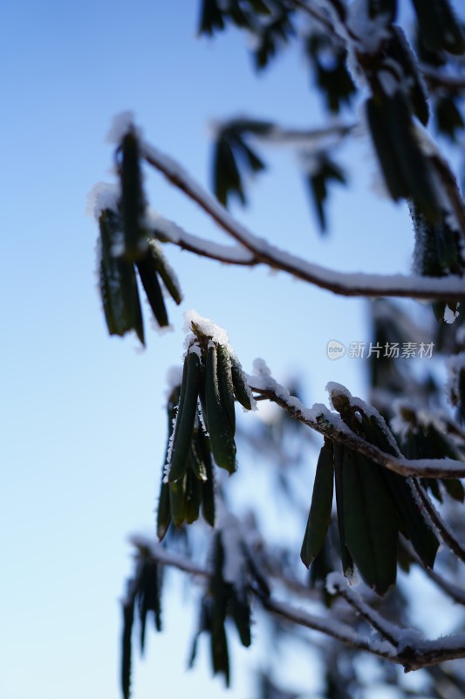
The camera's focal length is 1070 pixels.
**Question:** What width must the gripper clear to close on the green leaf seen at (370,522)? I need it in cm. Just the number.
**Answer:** 3.3

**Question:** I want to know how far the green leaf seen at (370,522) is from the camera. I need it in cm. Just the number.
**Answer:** 68.2

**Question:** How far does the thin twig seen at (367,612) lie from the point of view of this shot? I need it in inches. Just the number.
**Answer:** 30.3

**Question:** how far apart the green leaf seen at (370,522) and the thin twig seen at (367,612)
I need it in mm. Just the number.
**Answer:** 119

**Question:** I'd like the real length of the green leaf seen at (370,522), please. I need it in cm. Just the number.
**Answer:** 9.2

